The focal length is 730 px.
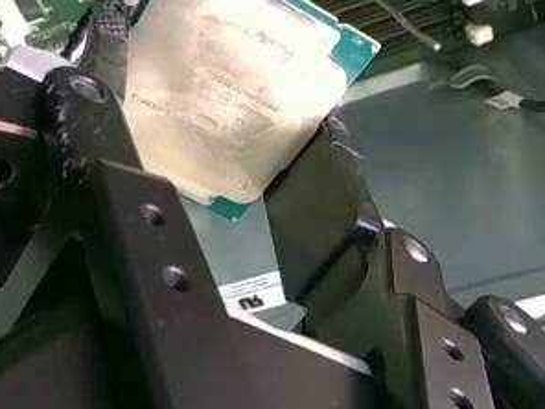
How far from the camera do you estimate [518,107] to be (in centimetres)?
30.5

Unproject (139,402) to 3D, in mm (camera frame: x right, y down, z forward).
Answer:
(-12, 18, 66)

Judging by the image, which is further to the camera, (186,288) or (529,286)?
(529,286)

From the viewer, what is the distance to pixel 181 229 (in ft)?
0.286

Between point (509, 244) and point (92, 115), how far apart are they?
18.5 centimetres

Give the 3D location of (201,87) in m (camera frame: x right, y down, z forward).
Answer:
(-0.014, -0.023, 0.141)

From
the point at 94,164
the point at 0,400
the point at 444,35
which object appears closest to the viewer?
the point at 0,400

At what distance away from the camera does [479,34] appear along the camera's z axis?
1.030ft

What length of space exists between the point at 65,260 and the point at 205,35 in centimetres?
6.1

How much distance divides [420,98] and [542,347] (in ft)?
0.741

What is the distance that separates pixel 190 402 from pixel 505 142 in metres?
0.251

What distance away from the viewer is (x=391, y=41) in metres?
0.330

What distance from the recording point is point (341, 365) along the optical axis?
0.095 meters

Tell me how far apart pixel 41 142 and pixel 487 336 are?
0.072 metres

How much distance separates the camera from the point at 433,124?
31.6cm

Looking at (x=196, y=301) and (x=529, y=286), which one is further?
(x=529, y=286)

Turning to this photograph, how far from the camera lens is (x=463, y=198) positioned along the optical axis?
279 millimetres

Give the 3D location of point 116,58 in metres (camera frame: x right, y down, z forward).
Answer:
(-0.028, -0.026, 0.126)

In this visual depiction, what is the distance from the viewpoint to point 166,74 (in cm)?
13.9

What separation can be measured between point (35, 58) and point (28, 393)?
70mm

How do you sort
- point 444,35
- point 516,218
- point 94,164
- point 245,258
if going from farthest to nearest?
point 444,35, point 245,258, point 516,218, point 94,164

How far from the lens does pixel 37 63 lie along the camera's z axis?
11.7cm
